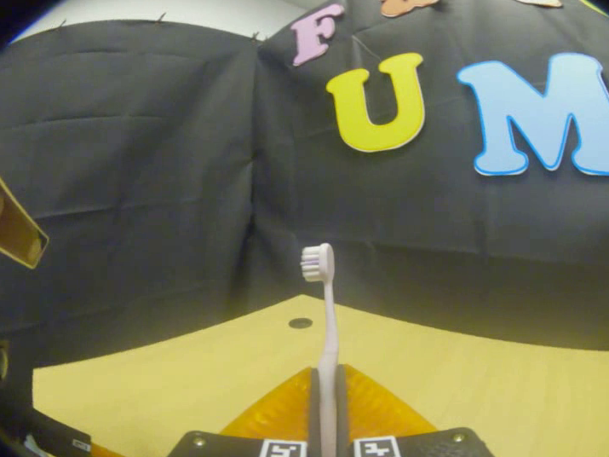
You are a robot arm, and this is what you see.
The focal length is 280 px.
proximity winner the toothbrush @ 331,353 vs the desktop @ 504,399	the toothbrush
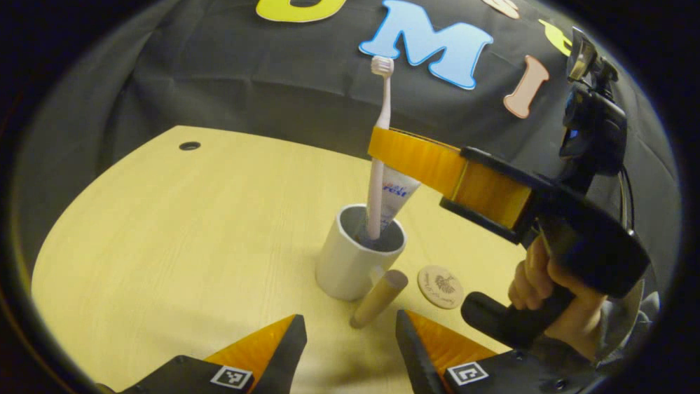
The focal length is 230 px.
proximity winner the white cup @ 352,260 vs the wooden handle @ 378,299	the wooden handle
